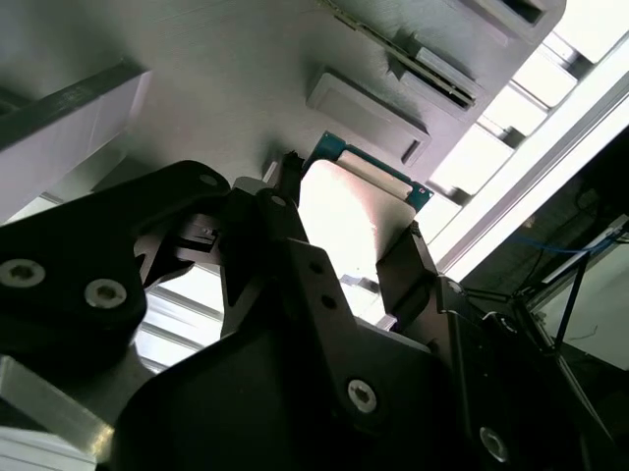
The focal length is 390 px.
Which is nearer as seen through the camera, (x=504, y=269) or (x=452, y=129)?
(x=452, y=129)

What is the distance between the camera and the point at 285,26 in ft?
0.534

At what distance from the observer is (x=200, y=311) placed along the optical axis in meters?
0.274

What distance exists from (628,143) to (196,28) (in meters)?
1.121

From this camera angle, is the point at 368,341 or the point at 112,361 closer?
the point at 112,361

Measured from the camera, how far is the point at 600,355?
4.309ft

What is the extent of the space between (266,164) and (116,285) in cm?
13.9

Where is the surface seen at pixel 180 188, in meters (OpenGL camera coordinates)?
(-0.034, 0.012, -0.100)

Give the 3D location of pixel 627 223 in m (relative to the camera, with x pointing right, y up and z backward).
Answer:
(0.726, 0.024, -0.889)

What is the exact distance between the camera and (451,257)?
239mm

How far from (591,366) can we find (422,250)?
1722 mm

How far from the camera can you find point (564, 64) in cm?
17.5

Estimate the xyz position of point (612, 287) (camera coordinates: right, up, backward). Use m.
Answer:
(0.883, -0.162, -1.135)

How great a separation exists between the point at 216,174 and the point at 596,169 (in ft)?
3.807

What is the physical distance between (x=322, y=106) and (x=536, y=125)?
0.354ft

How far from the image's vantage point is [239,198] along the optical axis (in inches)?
4.52

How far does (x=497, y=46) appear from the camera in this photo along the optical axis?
6.45 inches

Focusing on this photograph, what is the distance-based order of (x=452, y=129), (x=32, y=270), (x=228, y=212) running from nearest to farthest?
(x=32, y=270), (x=228, y=212), (x=452, y=129)

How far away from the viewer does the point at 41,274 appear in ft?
0.207

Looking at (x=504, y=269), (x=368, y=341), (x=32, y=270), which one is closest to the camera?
(x=32, y=270)

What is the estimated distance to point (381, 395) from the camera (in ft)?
0.218

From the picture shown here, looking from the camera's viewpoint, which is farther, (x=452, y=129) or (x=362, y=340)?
(x=452, y=129)

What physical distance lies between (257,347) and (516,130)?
18.0 cm
